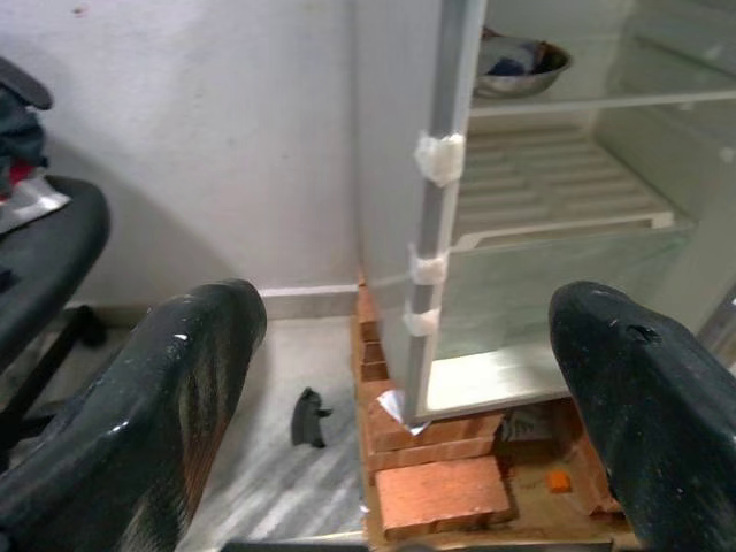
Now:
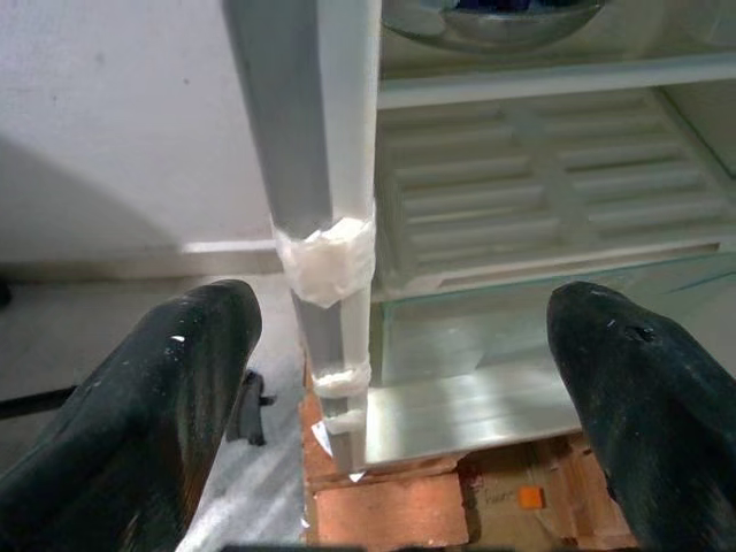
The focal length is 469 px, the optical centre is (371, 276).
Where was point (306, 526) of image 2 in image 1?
[366, 511]
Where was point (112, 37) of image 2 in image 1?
[243, 127]
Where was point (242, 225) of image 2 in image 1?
[304, 273]
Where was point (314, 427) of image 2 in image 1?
[379, 397]
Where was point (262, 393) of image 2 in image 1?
[320, 407]
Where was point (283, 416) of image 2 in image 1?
[339, 425]
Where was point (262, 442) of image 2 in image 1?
[323, 445]
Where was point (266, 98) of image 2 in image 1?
[444, 73]
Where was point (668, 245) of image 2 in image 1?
[618, 219]
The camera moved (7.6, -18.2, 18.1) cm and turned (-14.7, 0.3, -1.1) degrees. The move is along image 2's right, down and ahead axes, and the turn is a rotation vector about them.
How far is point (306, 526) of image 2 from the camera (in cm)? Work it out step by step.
In image 1: (366, 511)
Lens distortion: small
Corrected for the turn = (366, 511) rotated by (14.7, -0.3, 1.1) degrees = (361, 375)
Shift in y = 375 - 526 = -151 px
Pixels from centre = 375 - 276 = 99 px
Depth = (focal length × move down - pixels from centre × move ahead) / shift = (469 × (-18.2) - 99 × 18.1) / (-151) = (-8535.8 - 1791.9) / (-151) = -10327.7 / (-151) = 68.4 cm
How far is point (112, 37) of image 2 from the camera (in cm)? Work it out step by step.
In image 1: (243, 127)
Lens distortion: small
Corrected for the turn = (243, 127) rotated by (14.7, -0.3, 1.1) degrees = (228, -24)
Shift in x = 228 - 112 = 116 px
Pixels from centre = 228 - 371 = -143 px
Depth = (focal length × move right - pixels from centre × move ahead) / shift = (469 × 7.6 - (-143) × 18.1) / 116 = (3564.4 - (-2588.3)) / 116 = 6152.7 / 116 = 53.0 cm
